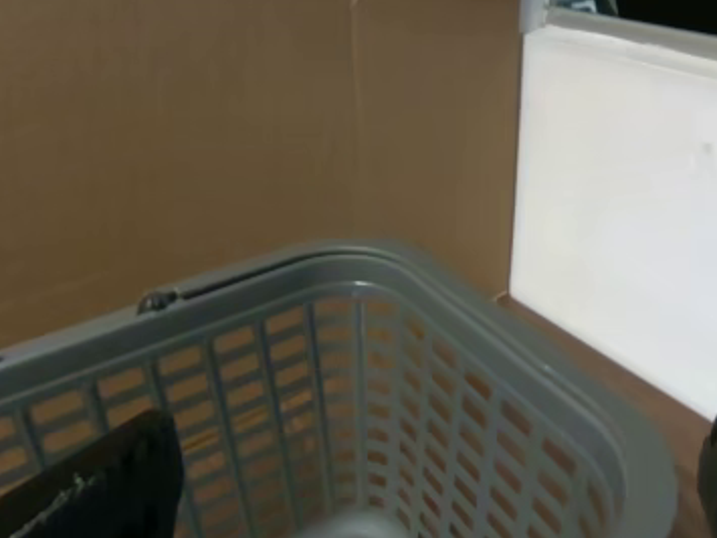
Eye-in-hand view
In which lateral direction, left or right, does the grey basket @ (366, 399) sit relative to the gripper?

Left

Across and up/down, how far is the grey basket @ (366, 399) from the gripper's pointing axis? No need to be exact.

5 centimetres left and 27 centimetres down

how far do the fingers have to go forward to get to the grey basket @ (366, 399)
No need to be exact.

~31 centimetres

